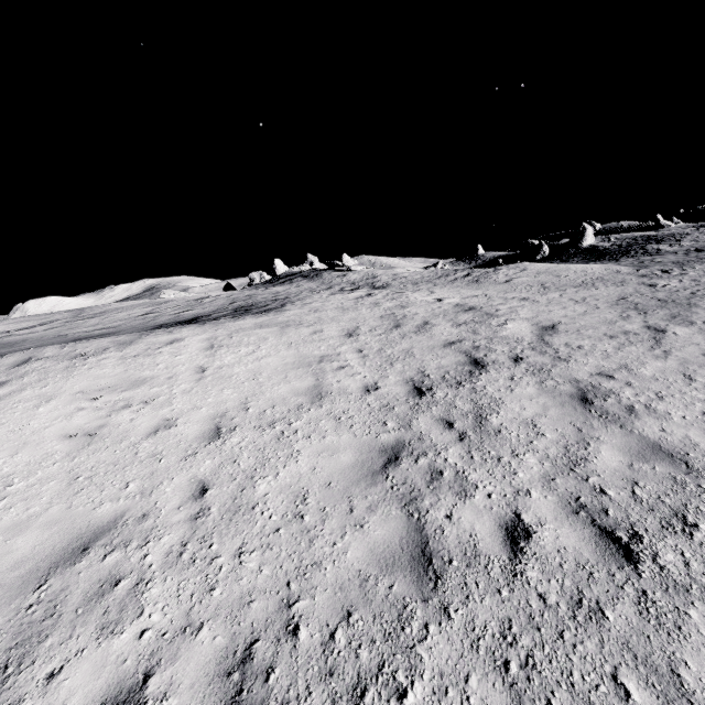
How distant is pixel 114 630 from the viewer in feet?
11.1

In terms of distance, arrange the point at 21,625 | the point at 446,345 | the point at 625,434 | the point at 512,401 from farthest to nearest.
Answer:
1. the point at 446,345
2. the point at 512,401
3. the point at 625,434
4. the point at 21,625

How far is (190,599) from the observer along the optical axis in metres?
3.65

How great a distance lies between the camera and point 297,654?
10.3 ft

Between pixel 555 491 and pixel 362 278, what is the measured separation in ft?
97.7

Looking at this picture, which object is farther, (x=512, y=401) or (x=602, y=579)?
(x=512, y=401)

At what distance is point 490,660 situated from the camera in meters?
2.99

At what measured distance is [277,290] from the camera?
1160 inches

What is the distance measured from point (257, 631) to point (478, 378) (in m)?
6.35

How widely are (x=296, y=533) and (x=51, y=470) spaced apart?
13.4 feet

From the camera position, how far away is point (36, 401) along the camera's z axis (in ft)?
22.9

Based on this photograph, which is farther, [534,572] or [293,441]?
[293,441]

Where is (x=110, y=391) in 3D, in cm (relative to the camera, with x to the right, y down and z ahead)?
(-513, 83, 748)

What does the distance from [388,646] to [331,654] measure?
512mm

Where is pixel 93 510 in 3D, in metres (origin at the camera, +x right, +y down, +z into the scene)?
(-3.43, 2.09, 4.66)

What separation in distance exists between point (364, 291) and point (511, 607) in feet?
73.7

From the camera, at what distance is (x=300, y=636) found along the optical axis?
327 centimetres

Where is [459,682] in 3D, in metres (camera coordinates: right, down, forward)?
(0.87, 2.68, 2.87)

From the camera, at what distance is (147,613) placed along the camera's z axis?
11.6 feet

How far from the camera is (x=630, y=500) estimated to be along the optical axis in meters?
4.45

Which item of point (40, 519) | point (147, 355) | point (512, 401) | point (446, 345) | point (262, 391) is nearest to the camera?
point (40, 519)

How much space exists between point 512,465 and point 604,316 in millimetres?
10053
